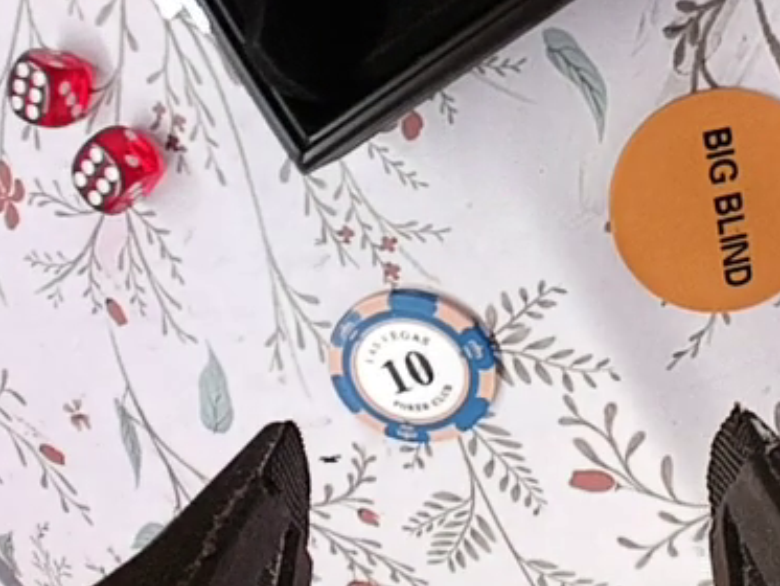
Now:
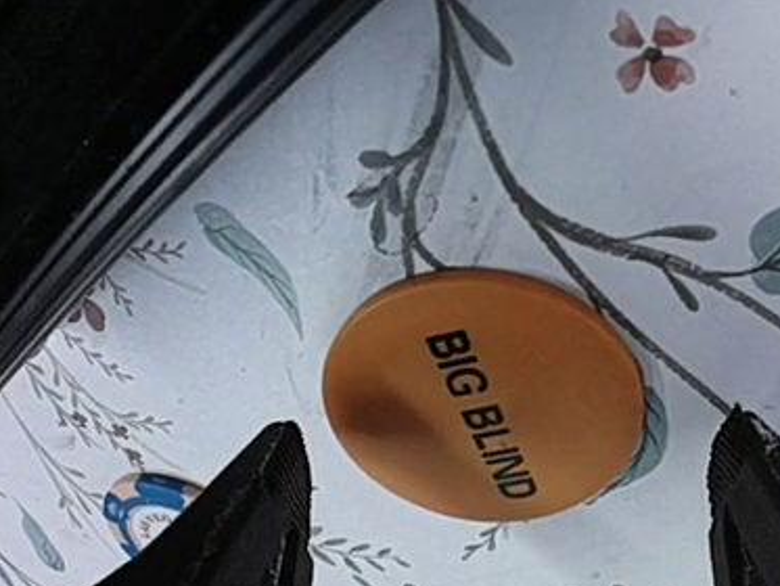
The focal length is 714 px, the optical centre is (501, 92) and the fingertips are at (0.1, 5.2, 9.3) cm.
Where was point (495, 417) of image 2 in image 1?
[737, 204]
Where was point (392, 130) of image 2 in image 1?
out of view
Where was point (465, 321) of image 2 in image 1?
[729, 122]
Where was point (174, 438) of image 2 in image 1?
[446, 247]
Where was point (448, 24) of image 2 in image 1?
out of view
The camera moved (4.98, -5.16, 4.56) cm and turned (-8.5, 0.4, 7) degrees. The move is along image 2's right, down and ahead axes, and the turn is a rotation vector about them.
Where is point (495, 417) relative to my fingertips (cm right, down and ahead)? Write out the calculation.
Same point in image 1: (737, 204)
Lens distortion: large, but it has little effect on this depth
Corrected for the turn = (737, 204) rotated by (8.5, -0.4, -7) degrees = (735, 68)
Disparity in y = 68 - 417 = -349 px
Pixels from centre = 68 - 92 = -24 px
Depth = (focal length * move down - pixels from centre * move ahead) / disparity = (714 * (-5.16) - (-24) * 4.56) / (-349) = (-3684.24 - (-109.44)) / (-349) = -3574.8 / (-349) = 10.2 cm
Right of the camera ~ -0.1 cm
Down from the camera ~ 5.0 cm
From the fingertips = (right, down, depth) - fingertips = (-0.1, 5.0, 10.2) - (0.1, 5.2, 9.3) = (-0.2, -0.2, 0.9) cm
If I closed now, would that point be between the fingertips? maybe
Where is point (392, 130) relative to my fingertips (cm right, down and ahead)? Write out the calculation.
Same point in image 1: out of view, so can't triangulate
Depth ~ 9.1 cm
Right of the camera = (x - centre x) * depth / focal length = (392 - 501) * 9.1 / 714 = -1.4 cm
Down from the camera = (y - centre y) * depth / focal length = (130 - 92) * 9.1 / 714 = 0.5 cm
From the fingertips = (right, down, depth) - fingertips = (-1.4, 0.5, 9.1) - (0.1, 5.2, 9.3) = (-1.5, -4.7, -0.2) cm
If I closed now, would that point be between the fingertips? no
